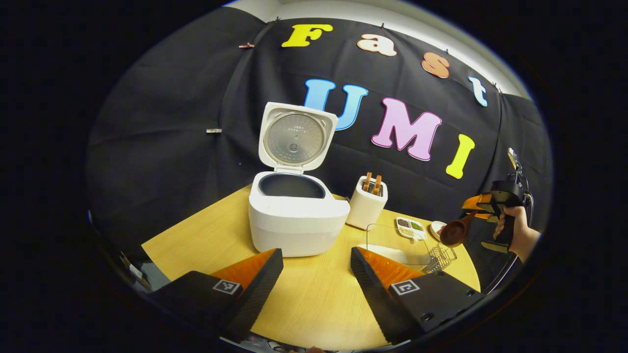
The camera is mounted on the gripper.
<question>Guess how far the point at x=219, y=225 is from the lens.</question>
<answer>Estimated at 40.6cm.</answer>
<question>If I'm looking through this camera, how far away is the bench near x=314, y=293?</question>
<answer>27.0cm from the camera.</answer>
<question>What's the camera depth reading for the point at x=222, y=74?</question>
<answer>Close to 58.3cm.</answer>
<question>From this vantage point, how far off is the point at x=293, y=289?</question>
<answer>Looks like 27.6cm.</answer>
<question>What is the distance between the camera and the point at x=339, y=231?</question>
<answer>The depth is 34.8cm.</answer>
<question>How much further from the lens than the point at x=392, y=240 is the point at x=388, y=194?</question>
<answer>Estimated 28.3cm.</answer>
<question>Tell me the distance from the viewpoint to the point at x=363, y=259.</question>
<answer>About 11.7cm from the camera.</answer>
